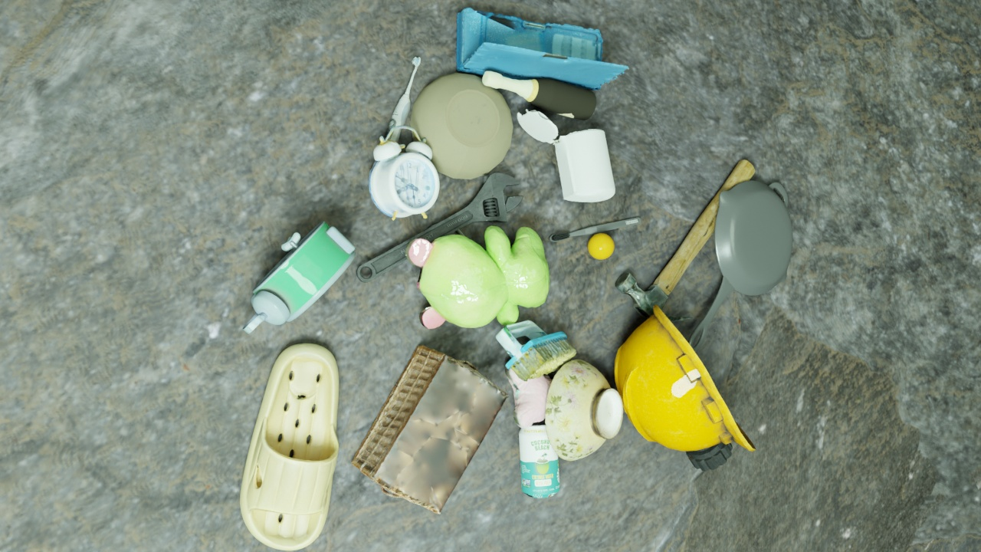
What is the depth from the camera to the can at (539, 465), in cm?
100.7
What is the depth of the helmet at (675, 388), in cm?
103.5
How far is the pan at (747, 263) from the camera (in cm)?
115.4
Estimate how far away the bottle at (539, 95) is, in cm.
102.5
